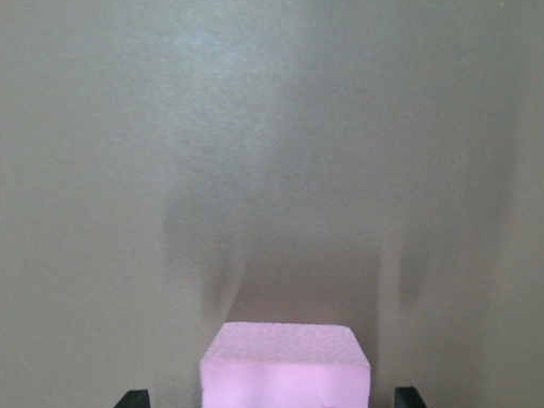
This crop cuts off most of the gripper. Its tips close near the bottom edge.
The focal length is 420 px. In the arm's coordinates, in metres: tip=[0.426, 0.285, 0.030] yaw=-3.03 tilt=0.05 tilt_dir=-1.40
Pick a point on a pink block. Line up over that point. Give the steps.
Pink block: at (288, 385)
Spot straight below the gripper: (272, 394)
Offset right in the image ~ 0.007 m
Offset up in the image ~ 0.012 m
Image right, in the arm's axes = (cos(yaw), sin(yaw)) = (cos(-3.03), sin(-3.03)) = (-0.994, -0.111)
Image up, in the arm's axes = (-sin(yaw), cos(yaw)) = (0.111, -0.994)
Move = offset right * image right + offset up * image up = 0.007 * (-0.994, -0.111) + 0.012 * (0.111, -0.994) = (-0.006, -0.013) m
New position = tip + move = (0.426, 0.285) + (-0.006, -0.013) = (0.420, 0.272) m
Distance to move = sqrt((-0.006)**2 + (-0.013)**2) = 0.014 m
Already lined up (within 0.02 m)? 0.014 < 0.02, so yes
